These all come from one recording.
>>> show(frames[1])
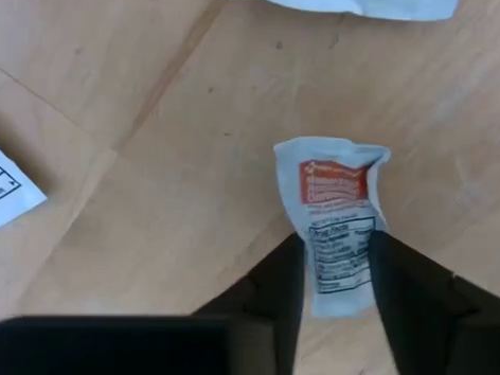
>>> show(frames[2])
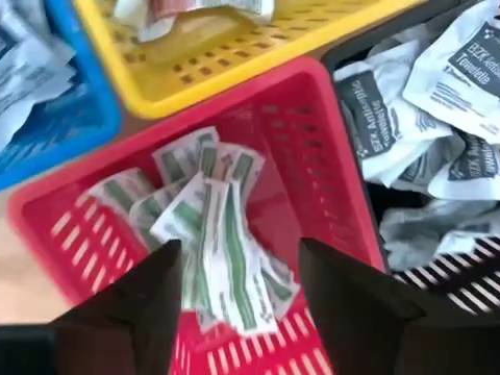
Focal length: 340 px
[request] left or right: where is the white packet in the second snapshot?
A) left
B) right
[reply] B)
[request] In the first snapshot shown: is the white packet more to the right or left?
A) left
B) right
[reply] B)
